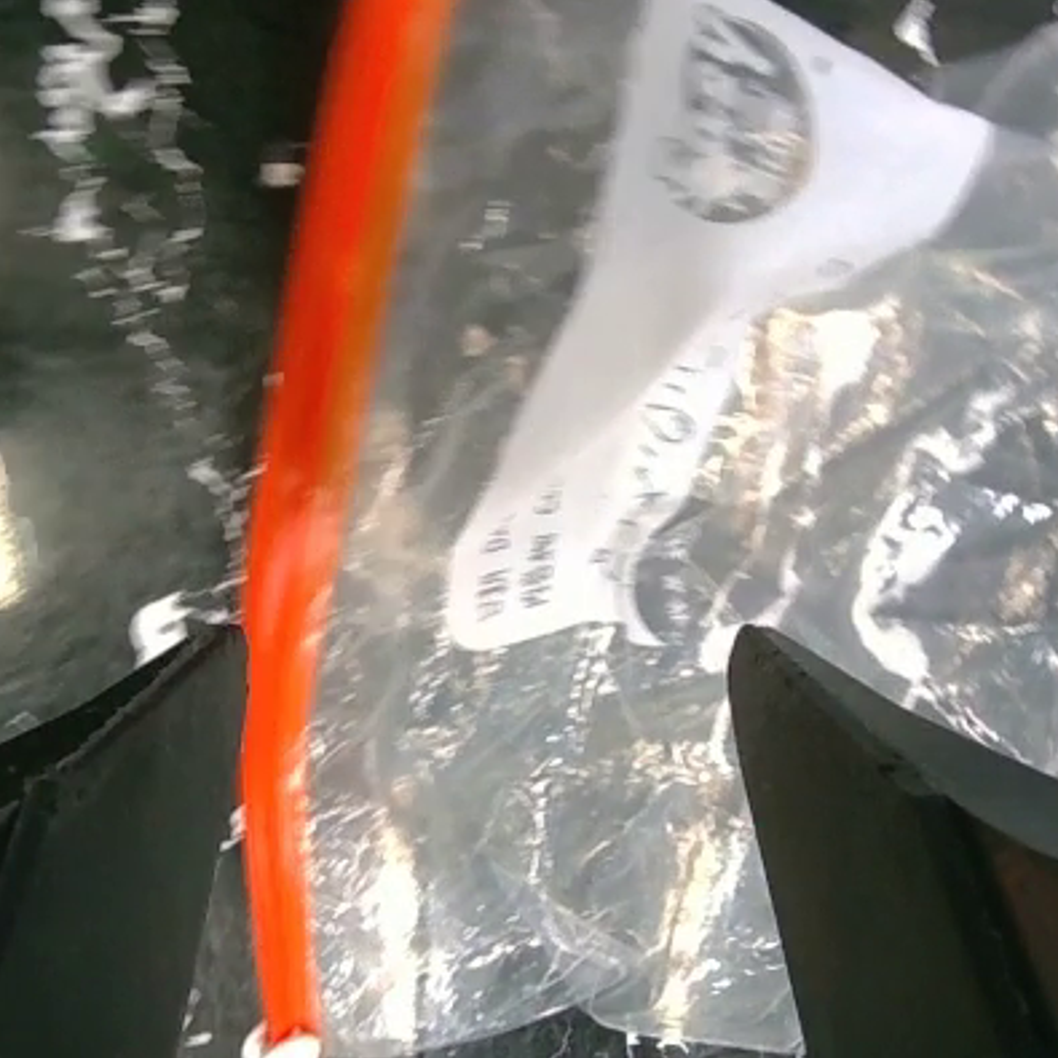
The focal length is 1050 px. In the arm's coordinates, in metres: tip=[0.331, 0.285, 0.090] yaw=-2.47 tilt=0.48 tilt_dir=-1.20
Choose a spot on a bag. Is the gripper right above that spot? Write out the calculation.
Bag: at (944, 384)
Spot straight below the gripper: (433, 468)
Offset right in the image ~ 0.117 m
Offset up in the image ~ 0.011 m
Image right, in the arm's axes = (cos(yaw), sin(yaw)) = (cos(-2.47), sin(-2.47)) = (-0.783, -0.622)
Image up, in the arm's axes = (-sin(yaw), cos(yaw)) = (0.622, -0.783)
Move = offset right * image right + offset up * image up = 0.117 * (-0.783, -0.622) + 0.011 * (0.622, -0.783) = (-0.085, -0.081) m
New position = tip + move = (0.331, 0.285) + (-0.085, -0.081) = (0.246, 0.204) m
Length of the move = sqrt((-0.085)**2 + (-0.081)**2) = 0.117 m
Lined up (within 0.02 m)? 0.117 >= 0.02, so no
